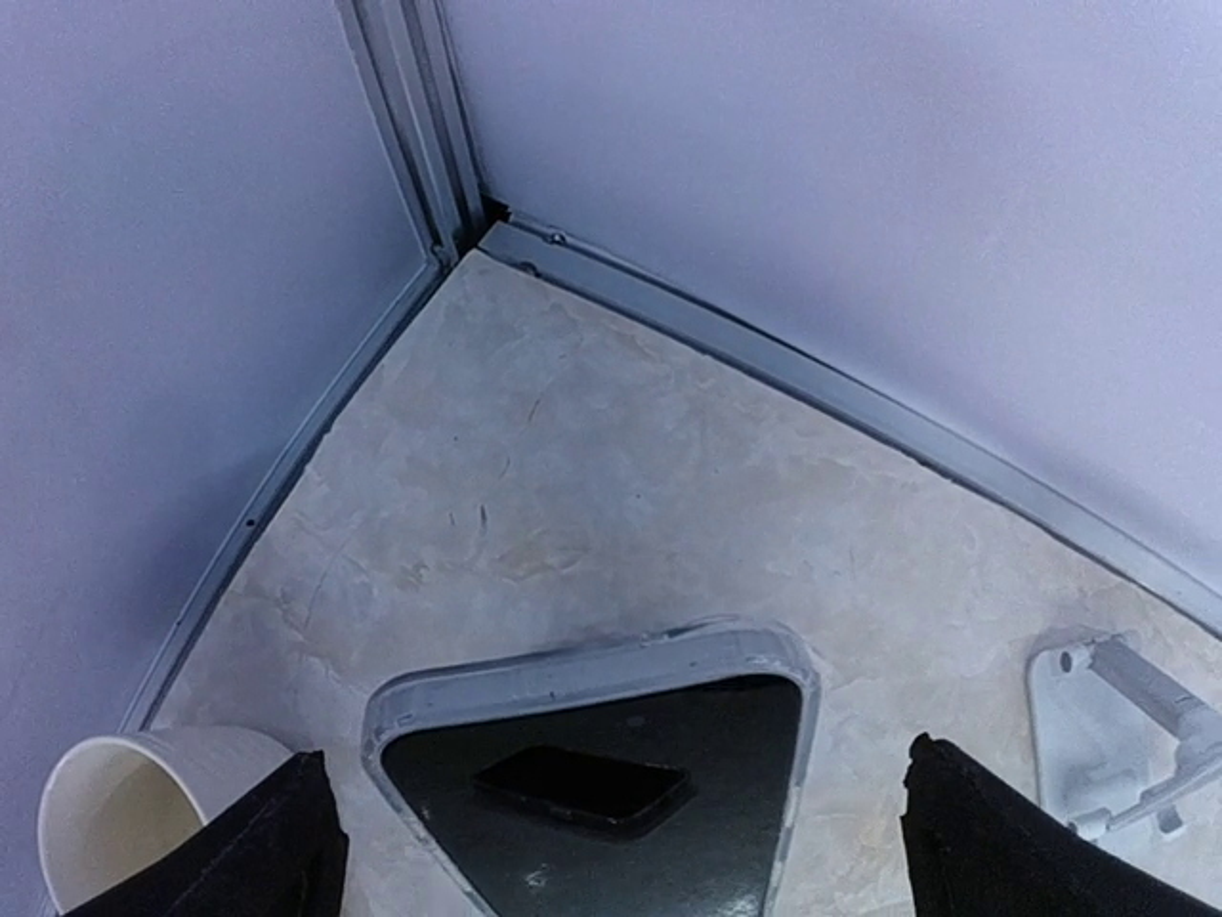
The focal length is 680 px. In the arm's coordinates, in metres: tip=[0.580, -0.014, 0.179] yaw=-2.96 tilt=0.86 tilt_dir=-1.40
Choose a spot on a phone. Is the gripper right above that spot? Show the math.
Phone: pixel (617, 797)
Where the gripper would land: (620, 789)
Offset right in the image ≈ -0.001 m
Offset up in the image ≈ -0.002 m
Image right, in the arm's axes = (cos(yaw), sin(yaw)) = (cos(-2.96), sin(-2.96)) = (-0.984, -0.181)
Image up, in the arm's axes = (-sin(yaw), cos(yaw)) = (0.181, -0.984)
Move = offset right × image right + offset up × image up = -0.001 × (-0.984, -0.181) + (-0.002) × (0.181, -0.984) = (0.001, 0.002) m
New position = tip + move = (0.580, -0.014) + (0.001, 0.002) = (0.581, -0.012) m
Length of the move = √(0.001² + 0.002²) = 0.002 m
Lined up (within 0.02 m)? 0.002 < 0.02, so yes
